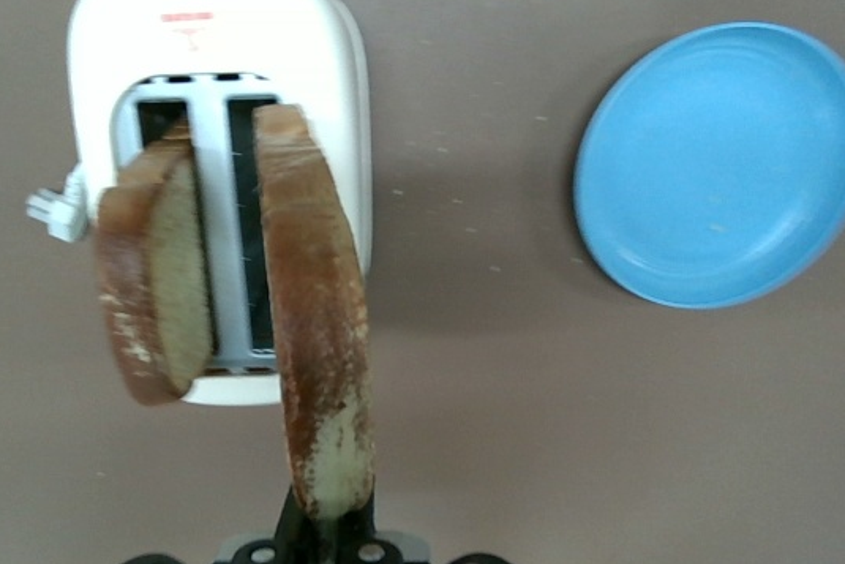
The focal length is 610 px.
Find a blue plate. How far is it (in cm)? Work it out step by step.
Pixel: (721, 168)
Edge pixels: (721, 26), (721, 305)
Apparent size = 305 - 26 = 279 px
True size: about 19.7 cm
Distance = focal length * true size / apparent size = 610 * 19.7 / 279 = 43.1 cm
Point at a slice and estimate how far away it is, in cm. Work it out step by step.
Pixel: (313, 274)
Edge pixels: (271, 316), (366, 305)
Apparent size = sqrt((366 - 271)^2 + (316 - 305)^2) = 96 px
True size: about 1.8 cm
Distance = focal length * true size / apparent size = 610 * 1.8 / 96 = 11.4 cm
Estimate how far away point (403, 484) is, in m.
0.54
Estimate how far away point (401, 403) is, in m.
0.51
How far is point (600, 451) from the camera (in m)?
0.52
